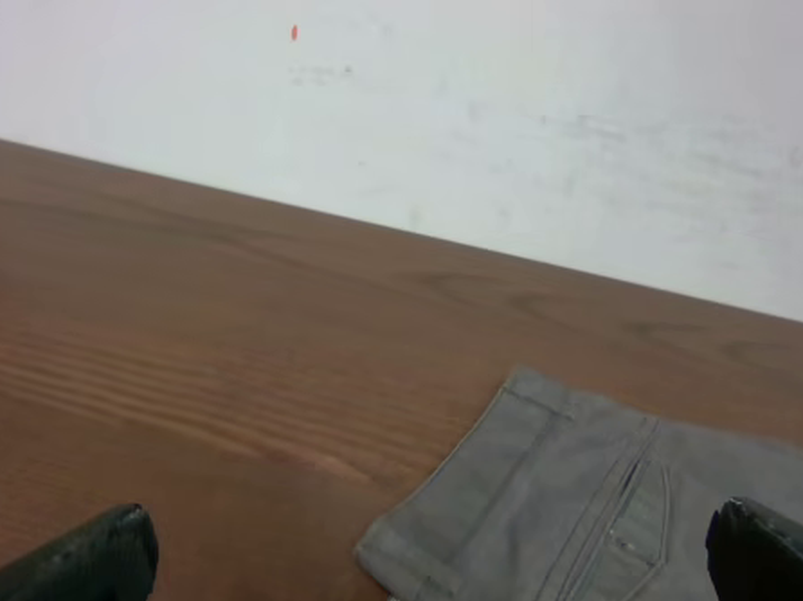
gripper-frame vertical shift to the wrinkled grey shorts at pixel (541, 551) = Down: 0.17 meters.
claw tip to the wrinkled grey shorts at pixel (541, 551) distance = 0.23 meters.
